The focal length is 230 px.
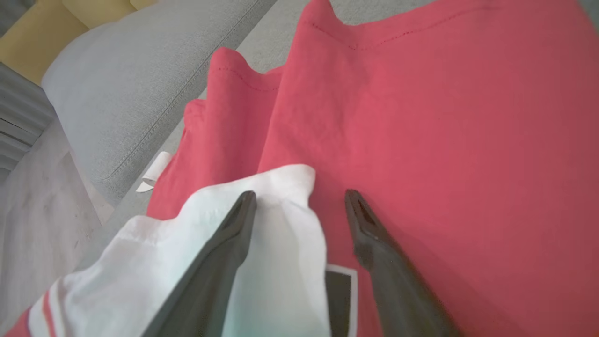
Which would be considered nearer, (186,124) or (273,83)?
(273,83)

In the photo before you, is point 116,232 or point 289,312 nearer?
point 289,312

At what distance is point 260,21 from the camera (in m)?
0.266

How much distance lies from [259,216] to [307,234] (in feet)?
0.077

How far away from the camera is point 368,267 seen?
0.256 feet

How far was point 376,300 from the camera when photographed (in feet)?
0.235

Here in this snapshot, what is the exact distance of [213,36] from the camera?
38.6 centimetres

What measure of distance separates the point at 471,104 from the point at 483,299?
7.6cm

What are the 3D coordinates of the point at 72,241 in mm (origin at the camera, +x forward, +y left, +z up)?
(953, 993, -277)

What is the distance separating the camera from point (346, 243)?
90mm

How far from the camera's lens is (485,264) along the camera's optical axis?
71 millimetres

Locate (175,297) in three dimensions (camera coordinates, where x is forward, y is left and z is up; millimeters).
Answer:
(58, 32, -31)

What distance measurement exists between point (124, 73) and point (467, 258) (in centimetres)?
57.5

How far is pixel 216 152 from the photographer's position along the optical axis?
0.122 meters

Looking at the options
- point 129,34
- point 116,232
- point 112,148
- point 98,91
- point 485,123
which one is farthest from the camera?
point 129,34

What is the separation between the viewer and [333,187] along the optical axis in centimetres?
10.3

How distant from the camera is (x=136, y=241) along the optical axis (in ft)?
0.398

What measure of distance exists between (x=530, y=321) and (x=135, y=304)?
14.4 cm

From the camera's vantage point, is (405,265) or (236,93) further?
(236,93)

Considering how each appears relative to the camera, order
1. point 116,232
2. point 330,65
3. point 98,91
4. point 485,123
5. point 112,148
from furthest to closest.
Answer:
point 98,91 → point 112,148 → point 116,232 → point 330,65 → point 485,123

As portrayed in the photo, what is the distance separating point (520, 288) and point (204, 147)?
0.142 meters

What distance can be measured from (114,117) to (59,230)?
1.151 metres

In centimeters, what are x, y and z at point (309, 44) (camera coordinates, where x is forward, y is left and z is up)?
(11.9, -0.5, 7.0)
